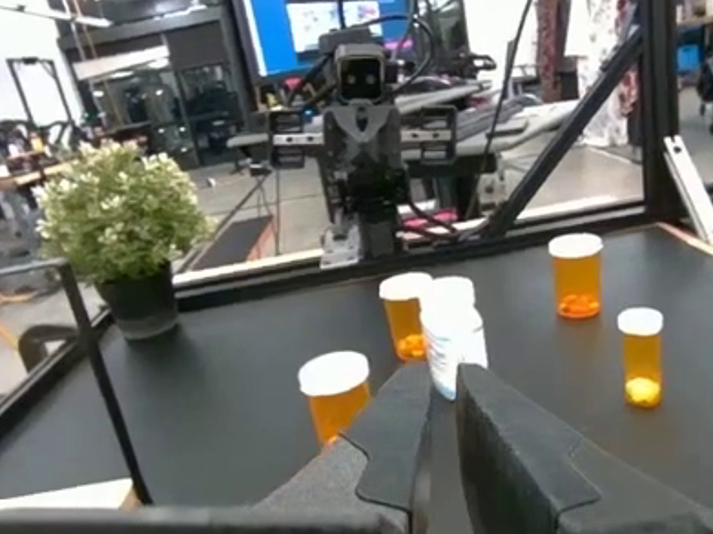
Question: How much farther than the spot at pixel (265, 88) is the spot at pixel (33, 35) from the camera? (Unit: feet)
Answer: Approximately 12.3 feet

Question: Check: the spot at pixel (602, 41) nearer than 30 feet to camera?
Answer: Yes

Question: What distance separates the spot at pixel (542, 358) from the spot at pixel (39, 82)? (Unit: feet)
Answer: Approximately 18.6 feet

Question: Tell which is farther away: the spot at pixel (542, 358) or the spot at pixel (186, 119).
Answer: The spot at pixel (186, 119)

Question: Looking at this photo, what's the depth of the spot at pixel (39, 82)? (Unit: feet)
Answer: Approximately 16.8 feet

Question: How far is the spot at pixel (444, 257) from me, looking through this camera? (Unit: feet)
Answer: Approximately 2.5 feet

